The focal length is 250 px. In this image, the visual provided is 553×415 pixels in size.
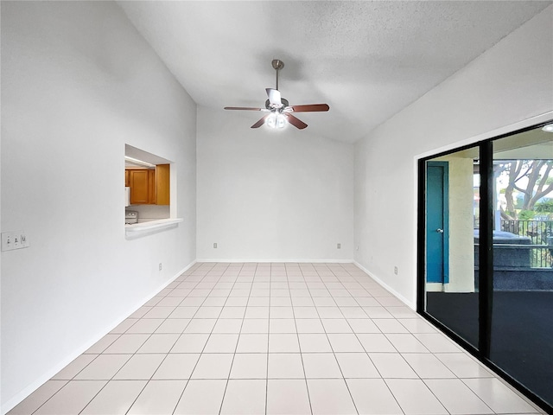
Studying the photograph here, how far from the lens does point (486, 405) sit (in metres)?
1.66

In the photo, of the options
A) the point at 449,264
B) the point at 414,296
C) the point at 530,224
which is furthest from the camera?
the point at 449,264

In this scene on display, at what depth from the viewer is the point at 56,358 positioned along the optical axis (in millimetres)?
1935

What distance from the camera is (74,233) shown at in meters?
2.11

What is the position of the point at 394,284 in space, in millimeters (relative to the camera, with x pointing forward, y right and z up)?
(3648, 1756, -1138)

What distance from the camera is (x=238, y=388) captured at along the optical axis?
1.79m

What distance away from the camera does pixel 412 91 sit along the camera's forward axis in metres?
2.88

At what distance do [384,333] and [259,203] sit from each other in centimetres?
359

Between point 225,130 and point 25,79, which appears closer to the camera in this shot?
point 25,79

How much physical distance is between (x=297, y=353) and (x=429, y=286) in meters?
2.72

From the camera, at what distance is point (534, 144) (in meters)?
2.30

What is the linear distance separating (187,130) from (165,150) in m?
1.20

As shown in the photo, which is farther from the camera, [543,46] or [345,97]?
[345,97]

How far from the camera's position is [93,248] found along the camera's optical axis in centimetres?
233

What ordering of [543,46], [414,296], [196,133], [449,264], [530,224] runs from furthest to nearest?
[196,133], [449,264], [414,296], [530,224], [543,46]

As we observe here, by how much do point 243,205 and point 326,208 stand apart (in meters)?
1.87

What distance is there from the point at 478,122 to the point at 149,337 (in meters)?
3.66

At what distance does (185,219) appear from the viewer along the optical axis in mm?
4781

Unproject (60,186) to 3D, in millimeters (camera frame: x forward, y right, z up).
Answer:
(1948, -1721, 168)

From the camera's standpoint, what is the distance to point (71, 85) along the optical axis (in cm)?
204

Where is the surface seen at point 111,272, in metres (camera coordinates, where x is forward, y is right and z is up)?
(2.59, -1.74, -0.69)

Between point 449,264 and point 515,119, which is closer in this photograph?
point 515,119

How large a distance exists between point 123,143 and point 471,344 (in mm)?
4106
